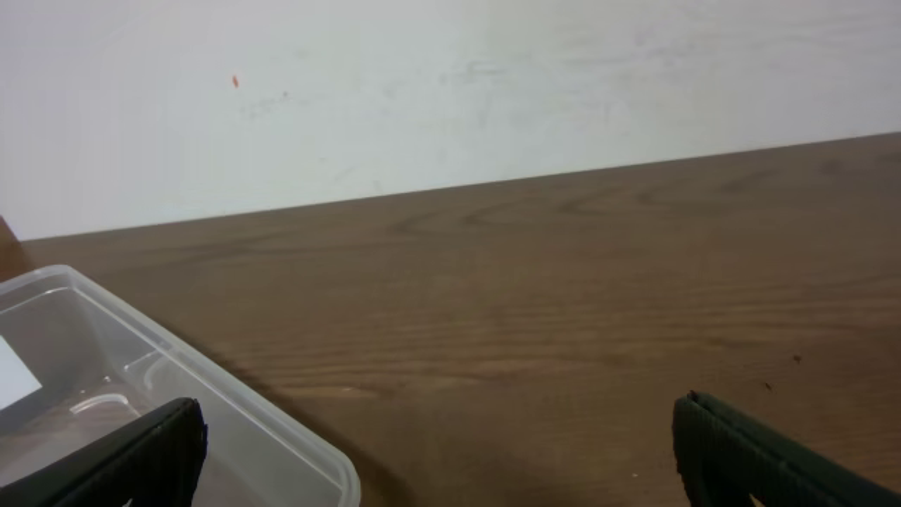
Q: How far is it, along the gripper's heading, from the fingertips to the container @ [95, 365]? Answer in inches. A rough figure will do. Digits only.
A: 8
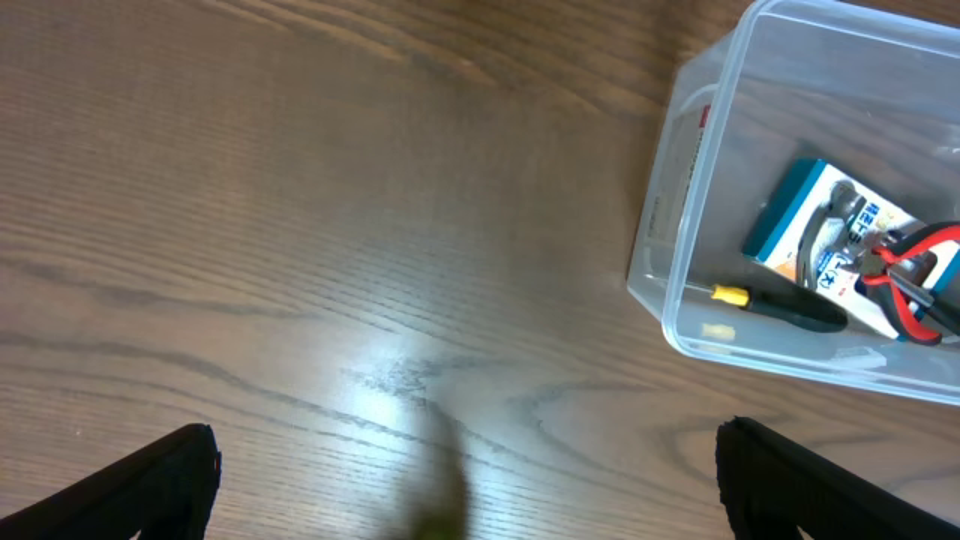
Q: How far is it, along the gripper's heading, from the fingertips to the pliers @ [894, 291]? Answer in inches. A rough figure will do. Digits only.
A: 8
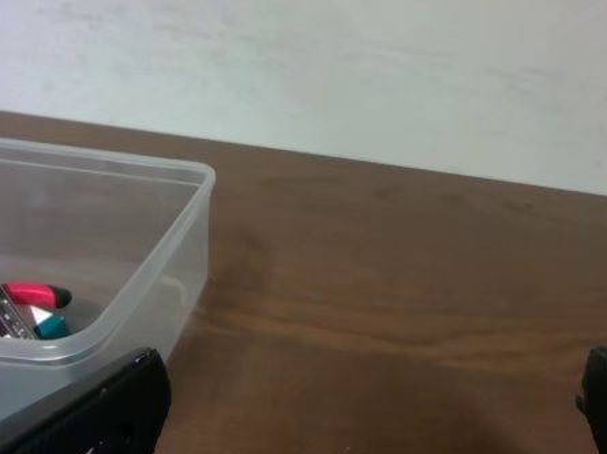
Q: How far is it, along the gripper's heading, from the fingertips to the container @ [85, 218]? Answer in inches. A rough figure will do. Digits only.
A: 10
